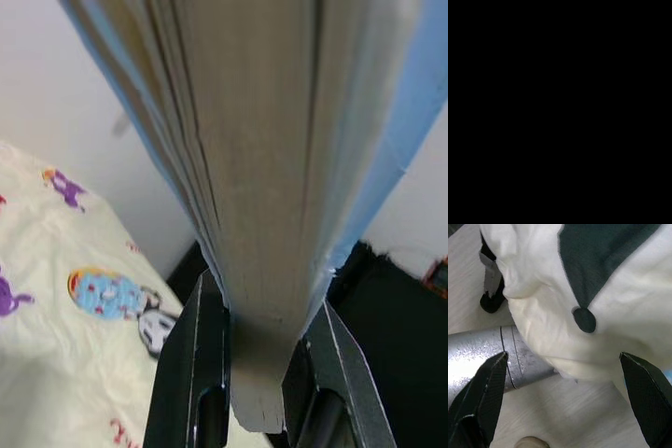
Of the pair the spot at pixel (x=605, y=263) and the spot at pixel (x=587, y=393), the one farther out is the spot at pixel (x=587, y=393).
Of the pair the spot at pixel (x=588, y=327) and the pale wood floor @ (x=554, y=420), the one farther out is the pale wood floor @ (x=554, y=420).
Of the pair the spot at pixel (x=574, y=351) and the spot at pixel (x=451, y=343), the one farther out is the spot at pixel (x=451, y=343).
